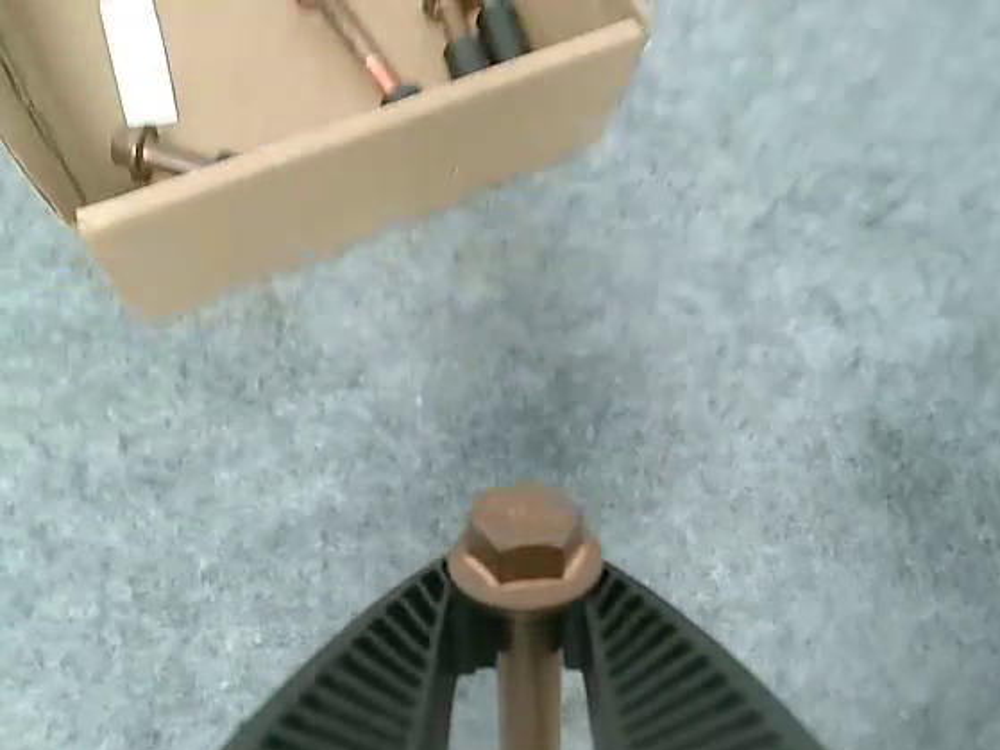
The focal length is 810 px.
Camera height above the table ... 286 millimetres.
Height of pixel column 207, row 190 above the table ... 66 millimetres.
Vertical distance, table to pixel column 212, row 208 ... 57 millimetres.
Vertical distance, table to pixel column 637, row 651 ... 190 millimetres.
